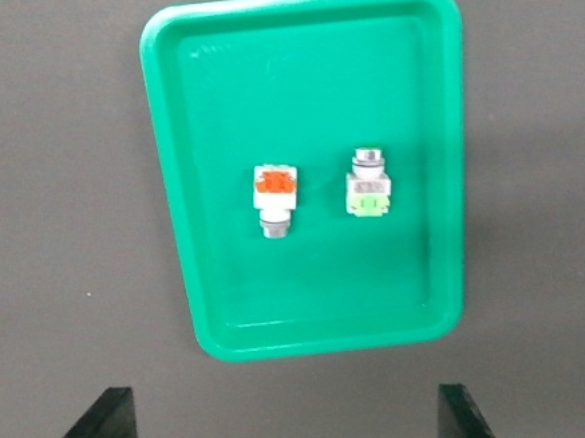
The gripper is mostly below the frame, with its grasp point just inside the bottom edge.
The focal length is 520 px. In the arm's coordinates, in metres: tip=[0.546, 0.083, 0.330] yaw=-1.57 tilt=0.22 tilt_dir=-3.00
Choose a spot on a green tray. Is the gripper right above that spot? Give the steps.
Green tray: at (173, 153)
Going straight down, the gripper lands at: (298, 184)
Gap right in the picture ≈ -0.107 m
Gap up in the picture ≈ 0.036 m
Picture right, in the arm's axes = (cos(yaw), sin(yaw)) = (cos(-1.57), sin(-1.57)) = (0.001, -1.000)
Picture up, in the arm's axes = (-sin(yaw), cos(yaw)) = (1.000, 0.001)
Move = gap right × picture right + gap up × picture up = -0.107 × (0.001, -1.000) + 0.036 × (1.000, 0.001) = (0.036, 0.107) m
Goal = tip + move = (0.546, 0.083) + (0.036, 0.107) = (0.582, 0.190) m
Distance to move = √(0.036² + 0.107²) = 0.113 m
Lined up (within 0.02 m)? 0.113 ≥ 0.02, so no
